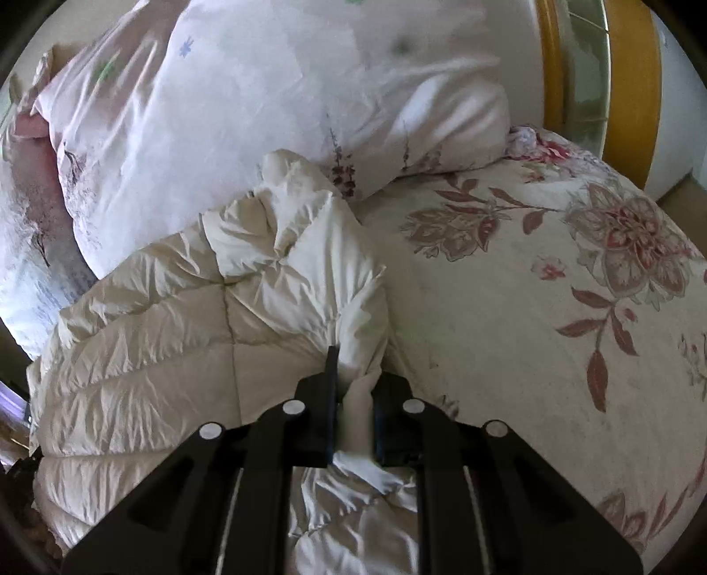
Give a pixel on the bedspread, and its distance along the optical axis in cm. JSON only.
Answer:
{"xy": [552, 287], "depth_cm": 14.7}

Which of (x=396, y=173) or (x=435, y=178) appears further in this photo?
(x=435, y=178)

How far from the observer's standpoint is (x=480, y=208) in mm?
211

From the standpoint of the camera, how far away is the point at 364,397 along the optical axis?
92mm

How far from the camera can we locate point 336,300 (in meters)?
0.125

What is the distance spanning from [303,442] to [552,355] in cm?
13.8

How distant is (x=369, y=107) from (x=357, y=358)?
0.557ft

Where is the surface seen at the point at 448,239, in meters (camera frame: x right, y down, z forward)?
(0.073, -0.039, 0.199)

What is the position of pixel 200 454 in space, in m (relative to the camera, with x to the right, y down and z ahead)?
(-0.042, 0.045, 0.056)

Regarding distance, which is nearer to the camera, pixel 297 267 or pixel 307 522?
pixel 307 522

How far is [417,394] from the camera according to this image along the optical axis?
0.136 metres

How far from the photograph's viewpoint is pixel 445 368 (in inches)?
5.53

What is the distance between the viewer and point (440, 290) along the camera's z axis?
0.570ft

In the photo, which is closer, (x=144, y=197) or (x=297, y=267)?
(x=297, y=267)

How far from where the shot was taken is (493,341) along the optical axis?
140 mm

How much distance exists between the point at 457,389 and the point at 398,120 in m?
0.189

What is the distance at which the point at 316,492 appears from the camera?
10.0 centimetres

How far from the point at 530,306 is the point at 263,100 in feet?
0.727
